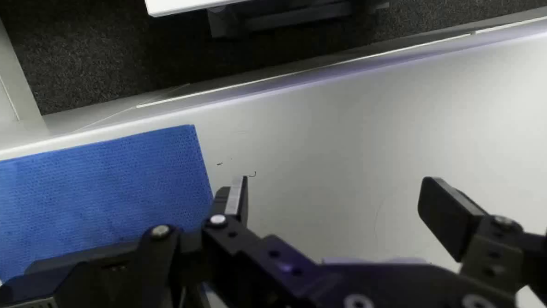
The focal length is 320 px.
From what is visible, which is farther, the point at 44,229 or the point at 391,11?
the point at 391,11

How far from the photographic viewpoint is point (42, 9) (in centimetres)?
111.7

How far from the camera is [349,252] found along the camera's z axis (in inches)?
14.26

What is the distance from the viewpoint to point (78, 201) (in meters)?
0.329

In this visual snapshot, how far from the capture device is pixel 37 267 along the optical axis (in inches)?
13.16

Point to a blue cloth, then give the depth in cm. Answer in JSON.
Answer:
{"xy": [94, 182], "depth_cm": 32.4}

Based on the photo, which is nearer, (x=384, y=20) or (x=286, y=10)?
(x=286, y=10)

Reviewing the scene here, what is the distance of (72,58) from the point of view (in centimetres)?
117.1

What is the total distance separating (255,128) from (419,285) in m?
0.254

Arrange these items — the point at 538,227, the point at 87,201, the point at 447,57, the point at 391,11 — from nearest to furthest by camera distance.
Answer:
the point at 447,57 → the point at 87,201 → the point at 538,227 → the point at 391,11

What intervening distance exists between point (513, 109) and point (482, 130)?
36mm

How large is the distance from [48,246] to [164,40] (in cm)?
98.5

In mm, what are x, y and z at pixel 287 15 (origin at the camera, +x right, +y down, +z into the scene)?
(48, -479, 1090)

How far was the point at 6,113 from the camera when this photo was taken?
42.99 inches

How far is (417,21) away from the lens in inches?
46.27

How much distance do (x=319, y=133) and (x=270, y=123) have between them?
5.1cm

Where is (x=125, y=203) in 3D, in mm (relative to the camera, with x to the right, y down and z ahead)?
(-157, 52, 333)

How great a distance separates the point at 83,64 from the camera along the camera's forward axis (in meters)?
1.179
